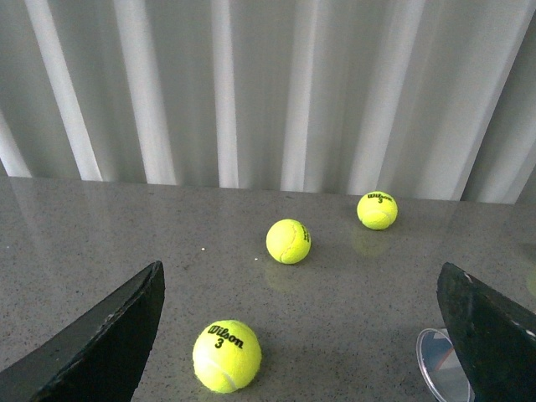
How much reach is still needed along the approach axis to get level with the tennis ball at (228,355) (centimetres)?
12.2 cm

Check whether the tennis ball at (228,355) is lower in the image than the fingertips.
Yes

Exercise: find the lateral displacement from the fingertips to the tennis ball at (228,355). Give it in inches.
Left: 1.8 in

